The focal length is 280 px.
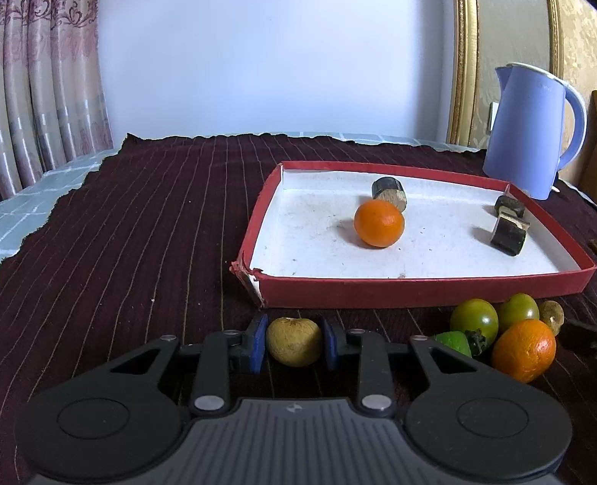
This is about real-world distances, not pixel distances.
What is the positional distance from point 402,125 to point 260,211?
2.507ft

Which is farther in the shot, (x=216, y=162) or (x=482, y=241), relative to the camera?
(x=216, y=162)

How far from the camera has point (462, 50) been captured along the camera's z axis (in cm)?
54.5

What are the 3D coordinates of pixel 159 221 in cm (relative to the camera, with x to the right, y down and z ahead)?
(-14.6, -2.2, 27.5)

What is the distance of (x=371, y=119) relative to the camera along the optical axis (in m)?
0.814

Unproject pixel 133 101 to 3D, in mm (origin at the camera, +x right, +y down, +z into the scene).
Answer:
(-612, -533, 839)

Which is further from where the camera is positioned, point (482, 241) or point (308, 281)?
point (482, 241)

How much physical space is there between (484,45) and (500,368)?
85.6cm

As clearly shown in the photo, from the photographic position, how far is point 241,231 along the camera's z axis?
262mm

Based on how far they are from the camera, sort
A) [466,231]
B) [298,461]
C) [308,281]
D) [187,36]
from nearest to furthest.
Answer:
[298,461]
[308,281]
[466,231]
[187,36]

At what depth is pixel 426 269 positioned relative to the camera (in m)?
0.214

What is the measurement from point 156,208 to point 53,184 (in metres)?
0.384

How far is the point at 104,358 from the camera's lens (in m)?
0.137

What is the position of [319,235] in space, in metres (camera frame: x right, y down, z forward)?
(0.018, -0.006, 0.253)

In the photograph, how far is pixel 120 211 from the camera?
29.9 centimetres

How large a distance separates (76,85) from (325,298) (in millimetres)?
1199

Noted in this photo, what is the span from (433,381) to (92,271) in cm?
26.3

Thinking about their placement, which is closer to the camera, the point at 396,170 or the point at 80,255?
the point at 80,255

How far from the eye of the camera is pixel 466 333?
0.451 feet

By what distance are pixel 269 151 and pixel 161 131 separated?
2.191 feet

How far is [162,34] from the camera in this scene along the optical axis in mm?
699

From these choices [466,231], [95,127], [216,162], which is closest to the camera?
[466,231]

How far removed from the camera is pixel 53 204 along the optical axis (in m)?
0.342
